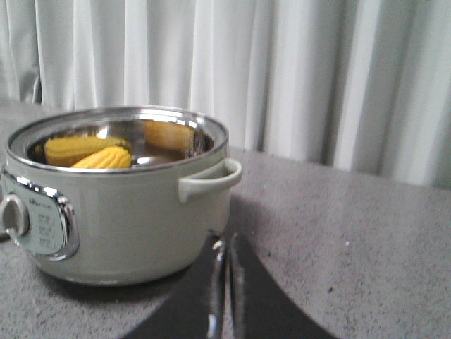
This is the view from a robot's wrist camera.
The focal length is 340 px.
If the camera moved only as far as the yellow corn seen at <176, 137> is away, would it still fall short of the knob?
Answer:
No
In this photo, which edge of the knob faces toward the yellow corn: right or left?
Answer:
Right
After img = np.fliplr(img), which side of the knob is the yellow corn on, right or left?
Answer:
Left
Would the knob need a longer hook than the yellow corn to pull it in to the camera?
Answer:
No
I want a half-size crop that excludes the part of the pot seen at <113, 226>. Which half do I discard, right or left?
Answer:
Left
